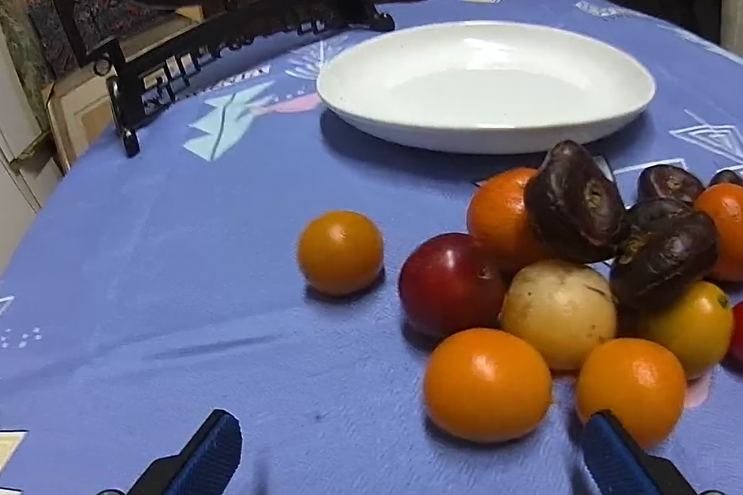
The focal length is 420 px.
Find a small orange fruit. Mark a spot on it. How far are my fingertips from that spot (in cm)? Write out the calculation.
Where the fingertips would meet: pixel (409, 406), depth ≈ 13.1 cm
Small orange fruit: pixel (485, 380), depth ≈ 11.5 cm
Ahead = object depth - fingertip depth = 11.5 - 13.1 = -1.6 cm
Right of the fingertips ≈ 2.1 cm
Down from the fingertips ≈ -1.2 cm
Distance = √(ahead² + right² + down²) = √((-1.6)² + 2.1² + (-1.2)²) = 2.9 cm
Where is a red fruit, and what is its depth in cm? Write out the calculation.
Position in the image: (451, 288)
Opposite edges: (399, 294), (499, 273)
Size in the image = √((499 - 399)² + (294 - 273)²) = 102 px
Physical size ≈ 3.6 cm
Depth = focal length × physical size / size in the image = 420 × 3.6 / 102 = 14.8 cm
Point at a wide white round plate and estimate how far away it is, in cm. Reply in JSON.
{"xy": [478, 88], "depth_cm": 30.3}
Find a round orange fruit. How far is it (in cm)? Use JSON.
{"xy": [633, 380], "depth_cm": 10.7}
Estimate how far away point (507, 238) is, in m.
0.157
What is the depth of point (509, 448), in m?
0.128
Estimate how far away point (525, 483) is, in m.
0.119
